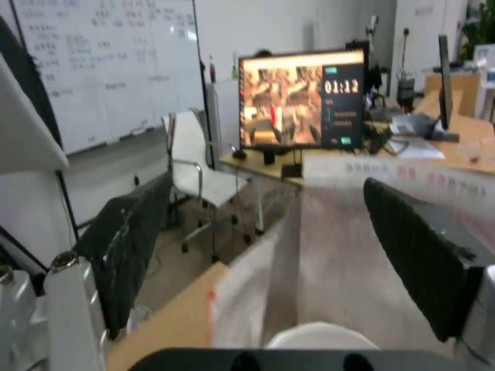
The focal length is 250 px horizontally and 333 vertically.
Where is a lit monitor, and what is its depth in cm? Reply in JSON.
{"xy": [299, 98], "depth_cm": 129.6}
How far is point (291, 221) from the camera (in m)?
0.363
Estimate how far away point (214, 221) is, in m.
2.721
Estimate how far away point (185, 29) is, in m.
2.956
